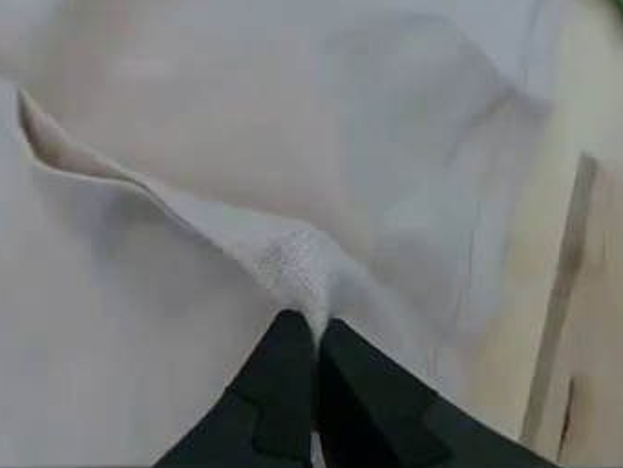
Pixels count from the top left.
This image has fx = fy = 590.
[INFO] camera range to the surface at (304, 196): 21 cm
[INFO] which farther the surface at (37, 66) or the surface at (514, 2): the surface at (514, 2)
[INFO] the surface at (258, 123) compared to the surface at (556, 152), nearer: the surface at (258, 123)
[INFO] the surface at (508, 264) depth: 24 cm
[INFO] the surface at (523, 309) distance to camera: 23 cm
